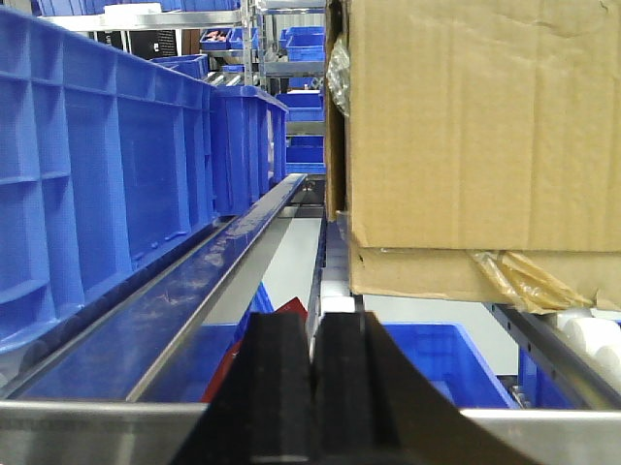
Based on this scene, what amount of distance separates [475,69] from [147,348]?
23.4cm

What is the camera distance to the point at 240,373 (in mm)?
87

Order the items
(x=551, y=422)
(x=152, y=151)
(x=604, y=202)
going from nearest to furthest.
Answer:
(x=551, y=422) < (x=604, y=202) < (x=152, y=151)

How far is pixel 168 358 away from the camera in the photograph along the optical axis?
217 mm

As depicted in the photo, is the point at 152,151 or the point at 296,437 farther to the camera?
the point at 152,151

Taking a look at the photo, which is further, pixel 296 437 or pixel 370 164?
pixel 370 164

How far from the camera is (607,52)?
0.27 m

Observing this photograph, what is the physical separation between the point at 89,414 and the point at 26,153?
0.455ft

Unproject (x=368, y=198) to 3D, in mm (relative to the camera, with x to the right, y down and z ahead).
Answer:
(35, -12, 299)

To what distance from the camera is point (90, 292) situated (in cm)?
30.0

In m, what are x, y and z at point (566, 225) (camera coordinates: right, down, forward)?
(0.151, 0.005, 0.289)

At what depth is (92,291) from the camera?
302 mm

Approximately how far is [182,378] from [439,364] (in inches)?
39.14

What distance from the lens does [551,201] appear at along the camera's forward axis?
0.29m

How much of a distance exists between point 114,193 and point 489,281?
25.7cm

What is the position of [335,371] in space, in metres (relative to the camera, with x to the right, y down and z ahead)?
(0.004, 0.028, 0.087)

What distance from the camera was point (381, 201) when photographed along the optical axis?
11.75 inches

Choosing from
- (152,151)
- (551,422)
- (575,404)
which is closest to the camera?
(551,422)

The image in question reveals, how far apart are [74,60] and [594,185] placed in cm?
30.9

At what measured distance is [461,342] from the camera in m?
1.05

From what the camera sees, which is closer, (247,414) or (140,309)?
(247,414)

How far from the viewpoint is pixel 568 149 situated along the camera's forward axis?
27.9 centimetres
